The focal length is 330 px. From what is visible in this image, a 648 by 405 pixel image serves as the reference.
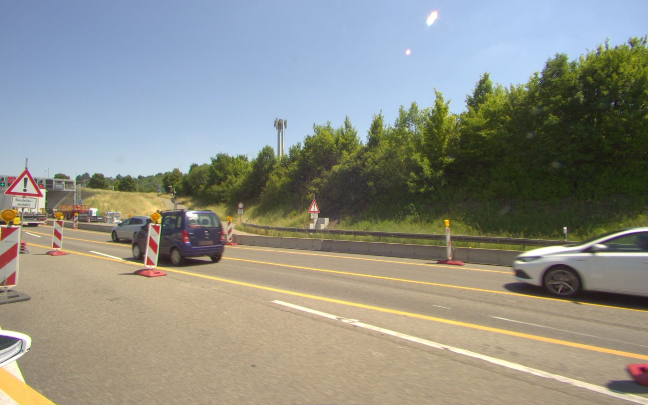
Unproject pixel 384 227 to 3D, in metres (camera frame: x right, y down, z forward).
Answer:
(4.28, 1.28, 23.54)

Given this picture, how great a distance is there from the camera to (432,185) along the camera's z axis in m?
26.8

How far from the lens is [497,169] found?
77.1ft

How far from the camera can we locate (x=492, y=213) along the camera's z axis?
21459 mm

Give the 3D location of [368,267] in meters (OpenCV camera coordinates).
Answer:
(1.40, 1.81, 10.56)

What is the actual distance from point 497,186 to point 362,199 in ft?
36.9

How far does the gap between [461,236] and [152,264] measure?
1442 centimetres

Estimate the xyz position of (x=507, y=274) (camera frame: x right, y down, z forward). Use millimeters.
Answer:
(5451, 1881, 9891)

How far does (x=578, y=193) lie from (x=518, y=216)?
12.2ft

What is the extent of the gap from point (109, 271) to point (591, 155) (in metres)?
24.4

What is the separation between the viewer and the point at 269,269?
971 centimetres

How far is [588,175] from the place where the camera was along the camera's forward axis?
1969cm

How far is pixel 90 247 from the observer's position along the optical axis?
1481 centimetres

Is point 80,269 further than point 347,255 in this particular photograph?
No

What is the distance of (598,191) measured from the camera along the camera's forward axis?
748 inches

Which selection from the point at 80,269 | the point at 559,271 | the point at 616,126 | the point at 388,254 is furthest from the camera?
the point at 616,126

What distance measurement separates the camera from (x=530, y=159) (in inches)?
841

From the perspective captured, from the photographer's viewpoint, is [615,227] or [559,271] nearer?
[559,271]

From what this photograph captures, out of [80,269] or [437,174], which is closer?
[80,269]

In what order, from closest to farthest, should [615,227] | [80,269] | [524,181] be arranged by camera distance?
[80,269] → [615,227] → [524,181]

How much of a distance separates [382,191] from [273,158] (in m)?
33.1

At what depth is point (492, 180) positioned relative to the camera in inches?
934

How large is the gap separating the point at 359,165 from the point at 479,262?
64.1 ft
